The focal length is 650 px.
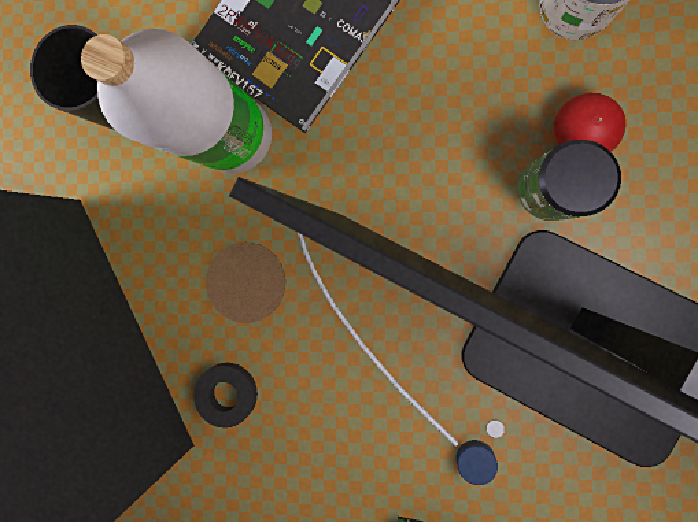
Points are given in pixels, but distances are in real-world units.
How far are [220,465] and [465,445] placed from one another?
0.268m

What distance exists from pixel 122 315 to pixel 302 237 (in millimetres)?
217

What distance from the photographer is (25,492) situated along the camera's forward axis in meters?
0.446

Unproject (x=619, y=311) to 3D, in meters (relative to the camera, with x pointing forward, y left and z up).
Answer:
(0.668, -0.266, -0.050)

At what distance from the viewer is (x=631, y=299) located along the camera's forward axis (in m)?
0.666

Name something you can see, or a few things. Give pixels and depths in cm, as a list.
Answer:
- bottle (176, 100): 45.5 cm
- coaster (246, 282): 70.9 cm

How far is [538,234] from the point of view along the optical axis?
673 millimetres

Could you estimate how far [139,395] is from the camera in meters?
0.657

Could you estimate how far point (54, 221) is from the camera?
65.0 cm

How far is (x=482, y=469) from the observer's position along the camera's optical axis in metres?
0.675

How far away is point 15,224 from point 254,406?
31.2 centimetres

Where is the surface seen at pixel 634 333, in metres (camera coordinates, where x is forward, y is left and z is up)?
(0.512, -0.215, -0.054)

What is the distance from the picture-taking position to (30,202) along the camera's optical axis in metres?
0.623

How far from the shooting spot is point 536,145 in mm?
679
